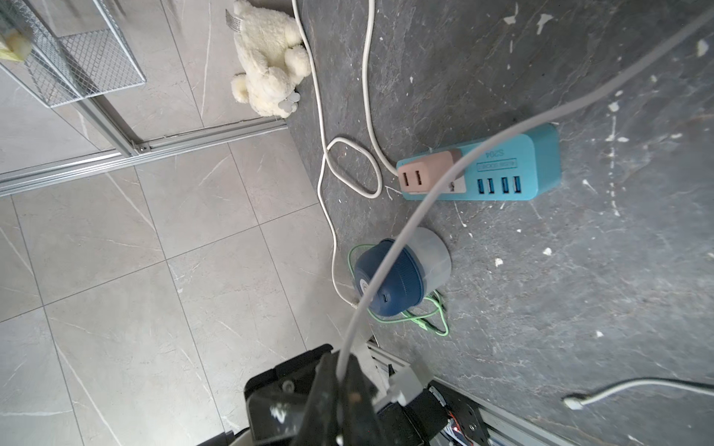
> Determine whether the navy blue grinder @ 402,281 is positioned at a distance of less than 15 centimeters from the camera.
no
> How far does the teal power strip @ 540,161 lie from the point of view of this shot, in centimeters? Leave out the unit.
18.5
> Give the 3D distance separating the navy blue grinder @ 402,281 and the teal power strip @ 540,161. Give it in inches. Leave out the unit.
6.7
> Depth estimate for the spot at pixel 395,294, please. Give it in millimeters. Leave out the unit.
292
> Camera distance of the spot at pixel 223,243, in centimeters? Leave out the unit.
71.7
